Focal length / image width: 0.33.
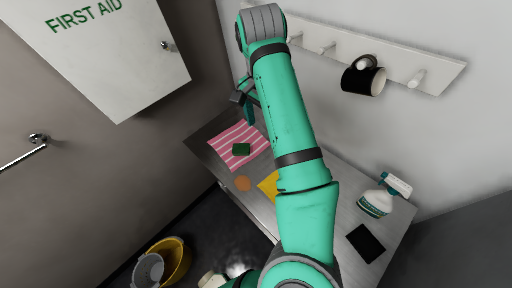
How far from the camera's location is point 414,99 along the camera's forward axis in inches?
20.98

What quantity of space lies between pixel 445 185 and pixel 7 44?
144.2 cm

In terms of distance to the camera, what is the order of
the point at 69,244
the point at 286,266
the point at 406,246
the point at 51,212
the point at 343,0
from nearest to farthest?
1. the point at 286,266
2. the point at 343,0
3. the point at 406,246
4. the point at 51,212
5. the point at 69,244

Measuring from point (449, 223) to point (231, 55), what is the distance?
120.8 cm

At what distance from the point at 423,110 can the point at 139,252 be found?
80.36 inches

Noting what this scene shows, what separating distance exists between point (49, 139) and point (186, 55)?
658mm

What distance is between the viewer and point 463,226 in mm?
556

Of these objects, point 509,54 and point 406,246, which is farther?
point 406,246

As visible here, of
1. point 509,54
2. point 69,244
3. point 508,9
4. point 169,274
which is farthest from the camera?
point 169,274

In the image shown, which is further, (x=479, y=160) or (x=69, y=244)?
(x=69, y=244)

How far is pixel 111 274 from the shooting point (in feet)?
4.699

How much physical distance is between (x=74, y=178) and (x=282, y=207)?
1083 mm

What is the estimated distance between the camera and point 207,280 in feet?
4.356

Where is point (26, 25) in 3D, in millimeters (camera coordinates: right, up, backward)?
(-559, 289, -446)

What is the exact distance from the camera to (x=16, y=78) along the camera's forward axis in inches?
22.69

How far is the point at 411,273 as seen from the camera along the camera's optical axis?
2.040 feet

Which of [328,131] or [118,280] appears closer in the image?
[328,131]

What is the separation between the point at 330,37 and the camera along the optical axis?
57.4cm

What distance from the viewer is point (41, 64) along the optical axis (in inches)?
23.51

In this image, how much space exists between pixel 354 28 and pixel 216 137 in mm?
817

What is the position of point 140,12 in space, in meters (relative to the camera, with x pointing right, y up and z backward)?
(-0.369, 0.420, -0.584)

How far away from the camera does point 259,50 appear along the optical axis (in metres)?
0.264

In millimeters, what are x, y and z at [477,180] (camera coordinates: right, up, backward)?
(663, -109, -548)
